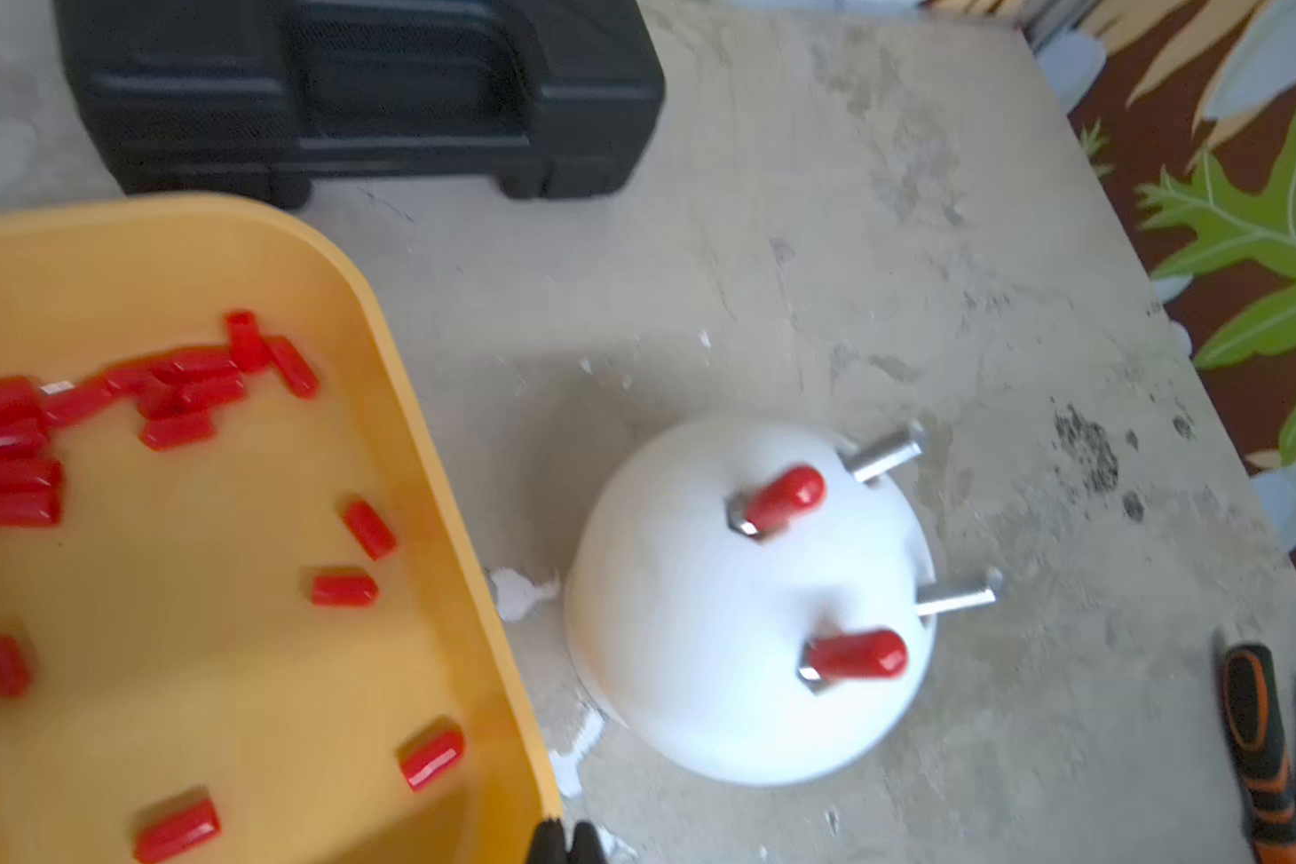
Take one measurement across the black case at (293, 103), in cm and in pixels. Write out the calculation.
True size ≈ 22.1 cm
Endpoints: (78, 103), (661, 103)
Size in the image = 661 − 78 = 583 px
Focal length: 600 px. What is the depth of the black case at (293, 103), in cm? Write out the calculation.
Depth = focal length × true size / size in the image = 600 × 22.1 / 583 = 22.7 cm
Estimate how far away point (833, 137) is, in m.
0.39
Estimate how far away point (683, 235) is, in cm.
33.2
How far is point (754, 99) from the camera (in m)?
0.38
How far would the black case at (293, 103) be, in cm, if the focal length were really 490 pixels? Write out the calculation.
Depth = focal length × true size / size in the image = 490 × 22.1 / 583 = 18.6 cm
